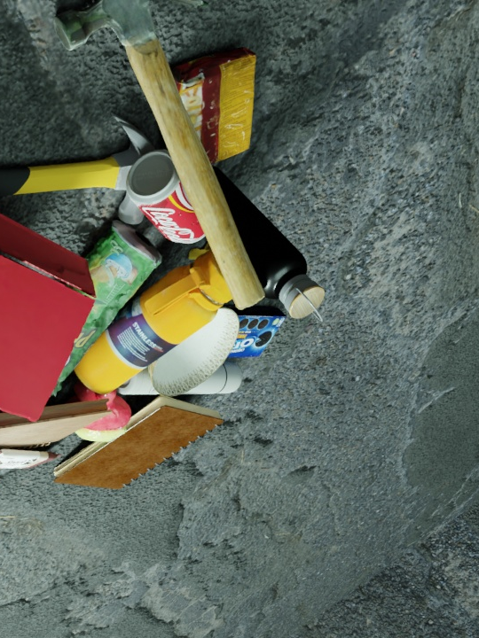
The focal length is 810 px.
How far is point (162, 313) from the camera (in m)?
0.924
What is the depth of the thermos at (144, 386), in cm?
116.1
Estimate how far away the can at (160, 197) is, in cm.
84.8
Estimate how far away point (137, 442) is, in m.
1.210
